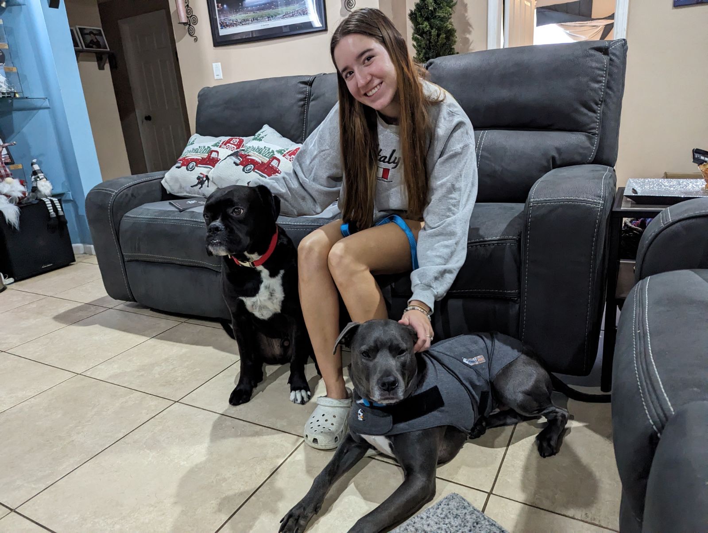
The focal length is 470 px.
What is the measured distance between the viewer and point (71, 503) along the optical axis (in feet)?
3.94

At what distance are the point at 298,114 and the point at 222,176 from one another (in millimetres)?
522

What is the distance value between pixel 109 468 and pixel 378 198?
1114mm

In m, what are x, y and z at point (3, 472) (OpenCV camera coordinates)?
(-0.99, 0.58, 1.33)

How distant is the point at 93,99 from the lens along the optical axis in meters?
4.83

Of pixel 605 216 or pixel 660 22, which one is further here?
pixel 660 22

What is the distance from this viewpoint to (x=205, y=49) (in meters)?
4.05

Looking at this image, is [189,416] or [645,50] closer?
[189,416]

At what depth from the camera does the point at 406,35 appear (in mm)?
3930

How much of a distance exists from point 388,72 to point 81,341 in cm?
180

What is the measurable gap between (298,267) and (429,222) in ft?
1.36

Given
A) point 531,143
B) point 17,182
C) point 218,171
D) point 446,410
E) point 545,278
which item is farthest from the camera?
point 17,182

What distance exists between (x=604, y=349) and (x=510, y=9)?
3186 mm

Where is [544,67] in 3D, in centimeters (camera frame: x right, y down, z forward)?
(75, -78, 186)

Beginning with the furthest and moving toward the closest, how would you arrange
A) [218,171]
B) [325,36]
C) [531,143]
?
[325,36]
[218,171]
[531,143]

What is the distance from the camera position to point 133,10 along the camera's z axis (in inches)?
202

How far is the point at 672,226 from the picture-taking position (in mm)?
1104

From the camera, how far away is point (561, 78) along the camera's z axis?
1822 mm

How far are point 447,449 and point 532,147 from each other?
122 centimetres

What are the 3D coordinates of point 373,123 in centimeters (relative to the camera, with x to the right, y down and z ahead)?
(6, -44, 146)

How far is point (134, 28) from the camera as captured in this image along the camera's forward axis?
5.21 m

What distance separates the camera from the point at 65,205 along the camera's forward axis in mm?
3568

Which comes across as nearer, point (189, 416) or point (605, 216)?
point (605, 216)
